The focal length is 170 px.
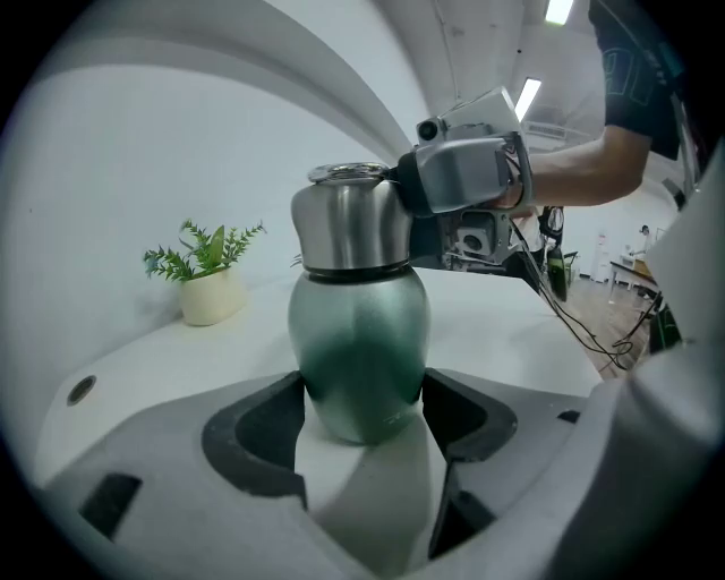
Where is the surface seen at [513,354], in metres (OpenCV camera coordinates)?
(0.162, 0.069, 0.139)

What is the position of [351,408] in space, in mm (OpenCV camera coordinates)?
(-4, 56, 71)

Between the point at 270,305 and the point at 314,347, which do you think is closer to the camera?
the point at 314,347

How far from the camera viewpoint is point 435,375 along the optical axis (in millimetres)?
79

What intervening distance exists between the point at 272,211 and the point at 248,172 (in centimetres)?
11.9

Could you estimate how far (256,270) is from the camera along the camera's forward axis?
15.93 inches

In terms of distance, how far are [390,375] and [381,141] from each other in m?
1.27

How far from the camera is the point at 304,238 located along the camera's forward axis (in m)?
0.06

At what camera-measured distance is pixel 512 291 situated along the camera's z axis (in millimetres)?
283

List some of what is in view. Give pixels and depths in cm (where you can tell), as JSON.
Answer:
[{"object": "potted plant", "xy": [209, 283], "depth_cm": 21.9}, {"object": "travel cup", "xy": [356, 339], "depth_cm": 6.0}, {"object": "plain white wall", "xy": [136, 170]}]

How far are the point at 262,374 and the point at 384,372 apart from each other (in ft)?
0.46

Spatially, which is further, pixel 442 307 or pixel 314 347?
pixel 442 307

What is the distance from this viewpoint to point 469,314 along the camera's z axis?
0.22m

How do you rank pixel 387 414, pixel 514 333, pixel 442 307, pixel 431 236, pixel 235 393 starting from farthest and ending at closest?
pixel 442 307, pixel 514 333, pixel 431 236, pixel 387 414, pixel 235 393

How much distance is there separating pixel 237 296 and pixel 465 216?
1.171 feet

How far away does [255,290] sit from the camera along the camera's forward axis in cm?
37.7

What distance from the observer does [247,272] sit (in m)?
0.38

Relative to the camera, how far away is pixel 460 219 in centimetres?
13.5
